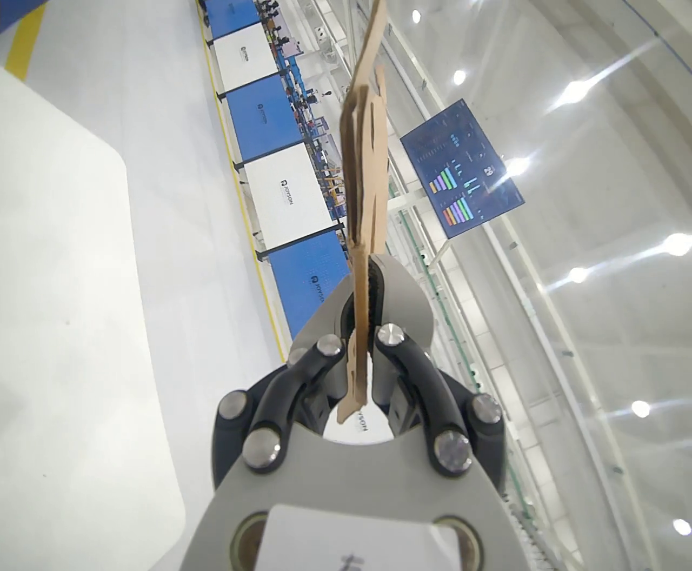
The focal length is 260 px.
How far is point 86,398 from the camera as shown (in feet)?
1.389

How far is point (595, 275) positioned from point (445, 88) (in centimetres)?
438.8

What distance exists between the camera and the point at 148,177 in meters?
1.893

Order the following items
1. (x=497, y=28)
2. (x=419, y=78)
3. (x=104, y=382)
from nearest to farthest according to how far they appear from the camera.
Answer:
(x=104, y=382) < (x=497, y=28) < (x=419, y=78)

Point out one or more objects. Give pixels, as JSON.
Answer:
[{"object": "carton", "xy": [364, 161]}]

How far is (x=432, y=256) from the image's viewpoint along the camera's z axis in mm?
6038

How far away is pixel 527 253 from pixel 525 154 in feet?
6.340

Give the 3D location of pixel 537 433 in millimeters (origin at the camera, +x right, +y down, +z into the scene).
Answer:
(3854, 3432, 5451)

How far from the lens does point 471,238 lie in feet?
19.168

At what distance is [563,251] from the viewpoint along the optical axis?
4.550 metres

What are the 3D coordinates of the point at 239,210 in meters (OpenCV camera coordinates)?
(-1.721, -0.943, 3.683)

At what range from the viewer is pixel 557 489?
5.083 m

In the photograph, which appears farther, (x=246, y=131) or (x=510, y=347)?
(x=510, y=347)

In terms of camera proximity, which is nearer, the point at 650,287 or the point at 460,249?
the point at 650,287

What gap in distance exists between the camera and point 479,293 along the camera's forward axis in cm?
573.0

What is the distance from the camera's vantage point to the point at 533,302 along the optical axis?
537.3cm

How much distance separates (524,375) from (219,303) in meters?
6.108

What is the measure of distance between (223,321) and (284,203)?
2.124 m
